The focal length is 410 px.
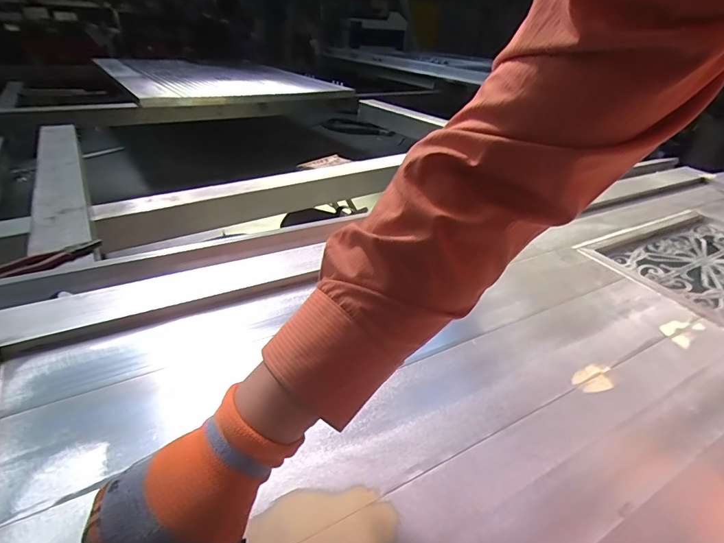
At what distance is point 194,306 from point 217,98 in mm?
2440

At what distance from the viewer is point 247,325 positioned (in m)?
0.51

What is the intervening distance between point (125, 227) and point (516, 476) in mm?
1109

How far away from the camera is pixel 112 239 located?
3.606 feet

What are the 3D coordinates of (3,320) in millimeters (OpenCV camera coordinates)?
(-405, 55, 469)

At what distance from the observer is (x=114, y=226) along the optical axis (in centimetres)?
109.2

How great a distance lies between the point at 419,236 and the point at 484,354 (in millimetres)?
293

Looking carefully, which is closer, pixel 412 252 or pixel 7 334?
pixel 412 252

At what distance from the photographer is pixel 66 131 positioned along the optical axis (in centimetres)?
136.2

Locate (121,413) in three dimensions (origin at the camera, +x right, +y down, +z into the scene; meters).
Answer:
(-0.230, 0.135, 0.398)

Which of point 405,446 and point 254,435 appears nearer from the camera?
point 254,435

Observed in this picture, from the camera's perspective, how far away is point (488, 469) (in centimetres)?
37.2

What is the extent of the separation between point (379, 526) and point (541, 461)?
0.16 m

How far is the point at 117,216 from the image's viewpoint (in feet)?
3.61

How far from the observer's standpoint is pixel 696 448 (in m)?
0.41

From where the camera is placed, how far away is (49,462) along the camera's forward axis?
1.150 feet

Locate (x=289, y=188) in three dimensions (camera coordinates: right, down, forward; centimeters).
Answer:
(-24.0, -28.0, 137.3)

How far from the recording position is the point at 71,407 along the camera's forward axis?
0.40 m

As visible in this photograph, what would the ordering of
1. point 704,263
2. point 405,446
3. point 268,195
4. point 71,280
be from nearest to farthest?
point 405,446
point 71,280
point 704,263
point 268,195

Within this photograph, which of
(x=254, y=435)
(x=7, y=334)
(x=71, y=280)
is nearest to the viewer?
(x=254, y=435)

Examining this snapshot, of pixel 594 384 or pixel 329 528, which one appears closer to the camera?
pixel 329 528

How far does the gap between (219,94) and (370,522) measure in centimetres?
277.7

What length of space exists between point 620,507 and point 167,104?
2707 mm
